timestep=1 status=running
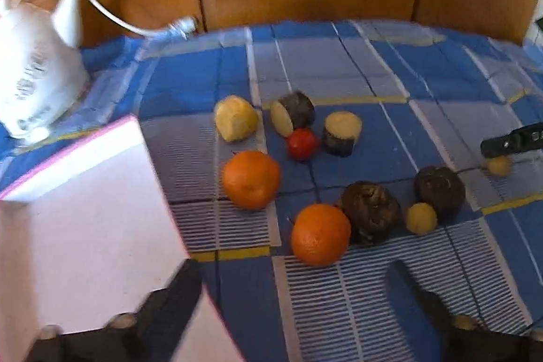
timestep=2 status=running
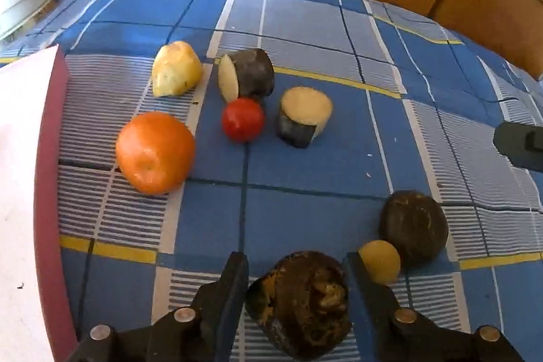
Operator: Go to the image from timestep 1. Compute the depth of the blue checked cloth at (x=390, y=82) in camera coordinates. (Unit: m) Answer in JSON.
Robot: {"value_m": 0.325}
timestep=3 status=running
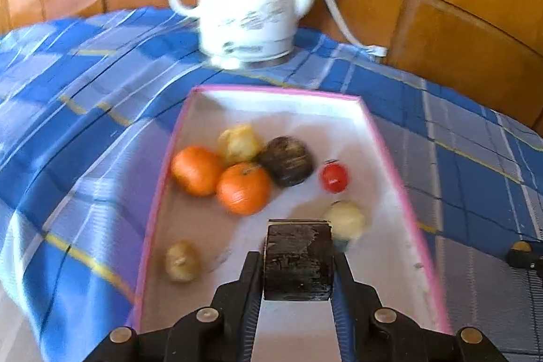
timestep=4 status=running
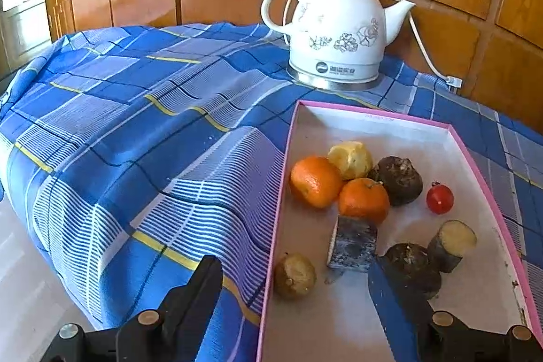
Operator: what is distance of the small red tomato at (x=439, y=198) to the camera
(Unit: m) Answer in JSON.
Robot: {"value_m": 0.227}
